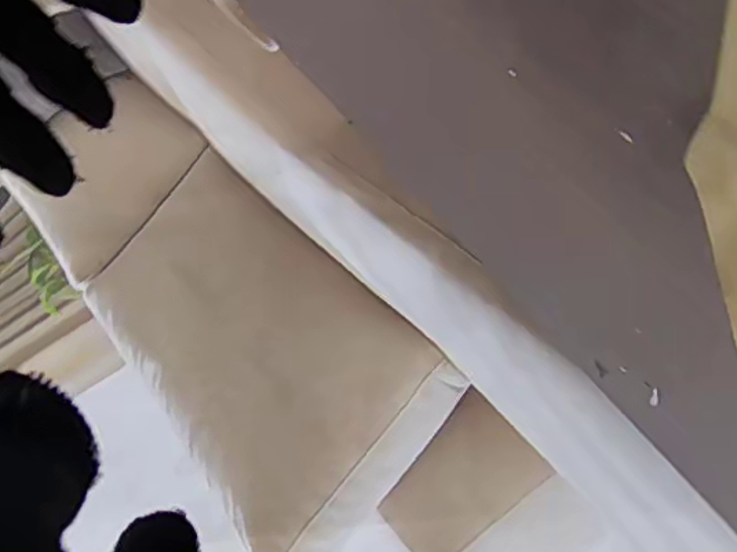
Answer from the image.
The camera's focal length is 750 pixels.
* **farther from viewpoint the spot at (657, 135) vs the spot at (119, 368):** spot at (119, 368)
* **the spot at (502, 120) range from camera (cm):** 36.9
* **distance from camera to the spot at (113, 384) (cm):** 67.3
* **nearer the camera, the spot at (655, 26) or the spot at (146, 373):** spot at (655, 26)
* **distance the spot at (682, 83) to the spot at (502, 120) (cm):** 14.3
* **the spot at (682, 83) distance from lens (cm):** 23.0
